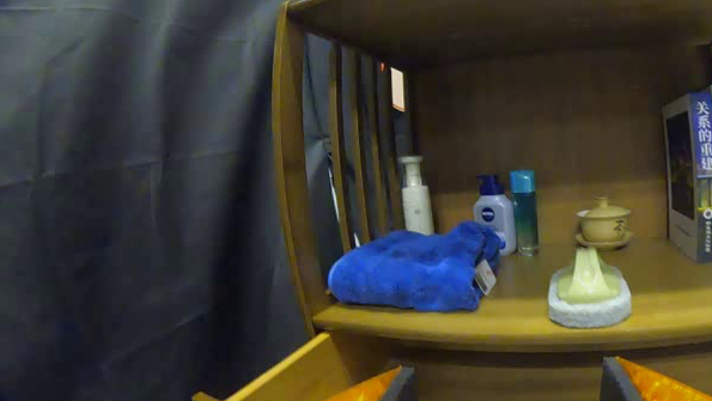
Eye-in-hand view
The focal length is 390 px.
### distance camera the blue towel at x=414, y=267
Approximately 407 millimetres

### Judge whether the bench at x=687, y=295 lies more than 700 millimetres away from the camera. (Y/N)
N

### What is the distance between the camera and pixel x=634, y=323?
Approximately 256 millimetres

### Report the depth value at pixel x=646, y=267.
Approximately 395 millimetres

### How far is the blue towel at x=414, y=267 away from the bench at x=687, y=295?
Approximately 293 millimetres

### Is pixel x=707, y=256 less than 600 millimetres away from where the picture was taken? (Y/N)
Y

